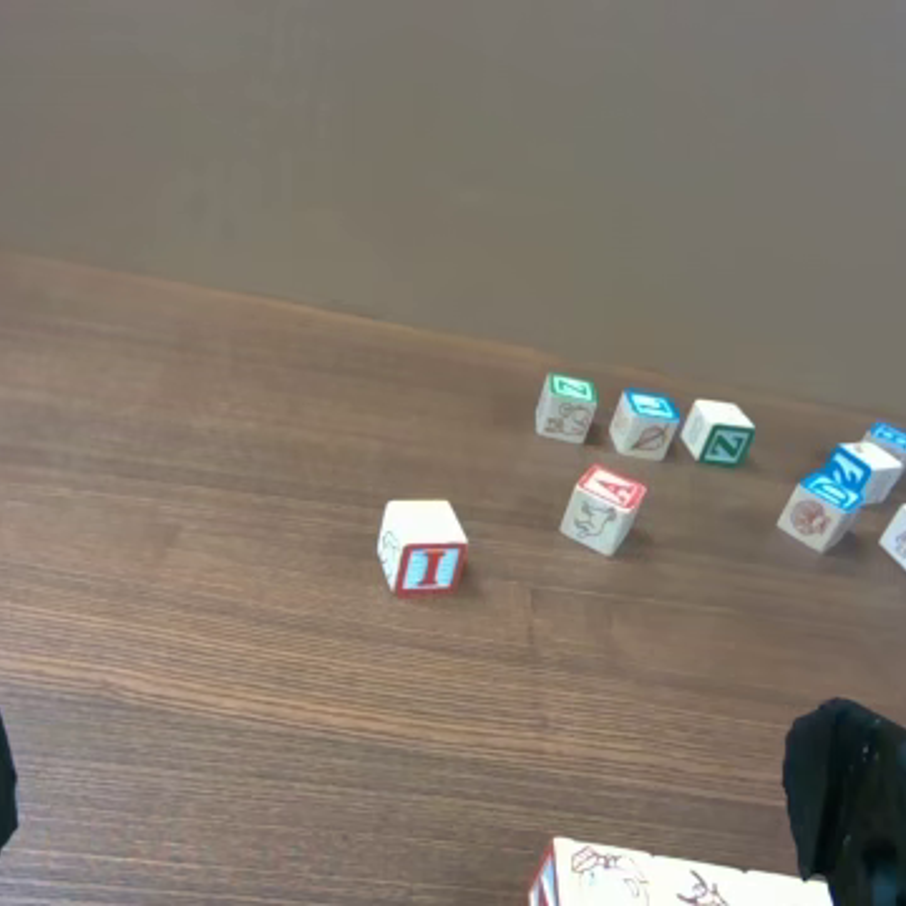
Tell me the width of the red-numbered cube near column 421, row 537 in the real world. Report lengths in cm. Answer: 4.0
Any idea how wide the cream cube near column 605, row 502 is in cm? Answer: 3.3
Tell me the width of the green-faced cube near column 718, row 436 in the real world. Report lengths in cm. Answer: 4.2
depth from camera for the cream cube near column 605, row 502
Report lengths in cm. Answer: 40.6
